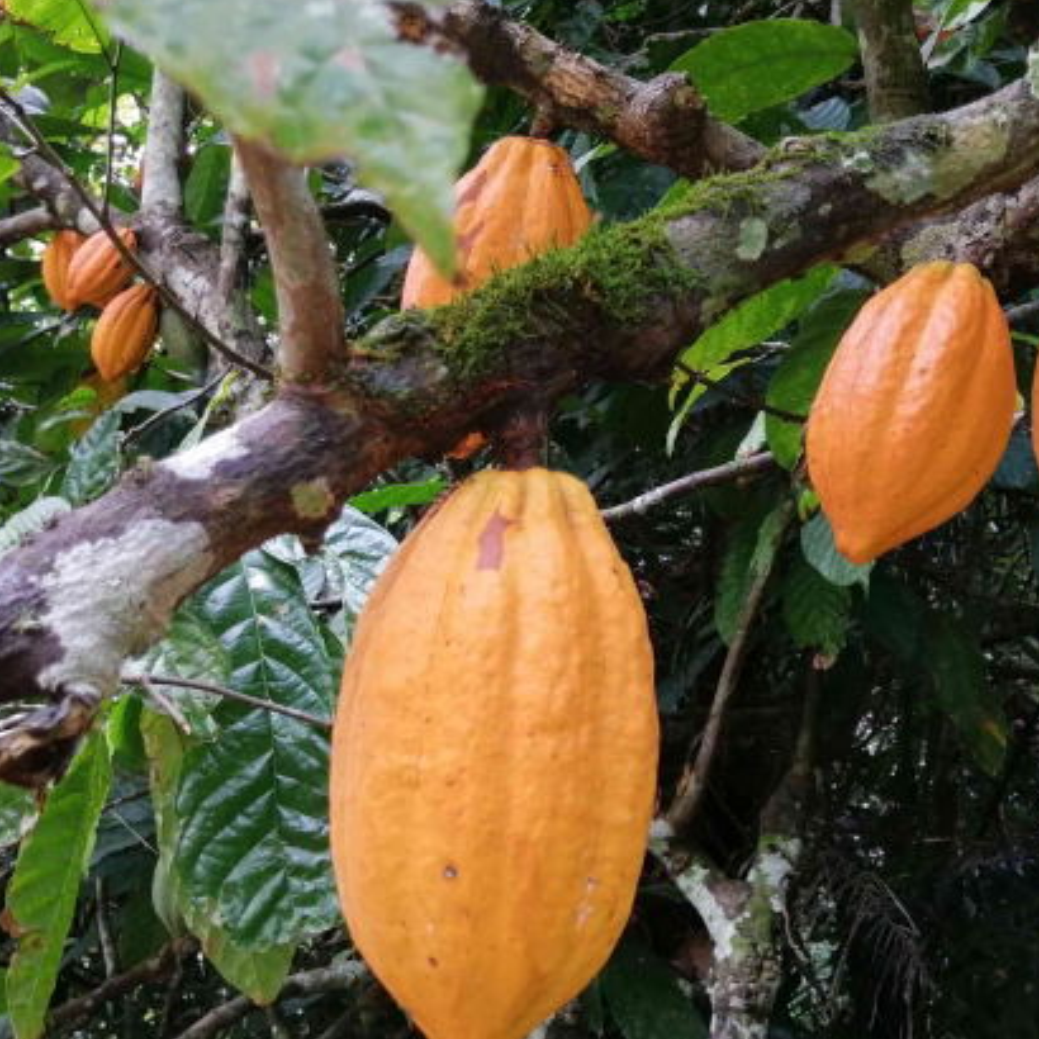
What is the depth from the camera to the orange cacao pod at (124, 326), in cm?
236.3
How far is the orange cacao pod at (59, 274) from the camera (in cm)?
249.0
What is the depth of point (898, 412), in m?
0.980
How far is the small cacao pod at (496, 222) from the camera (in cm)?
142.1
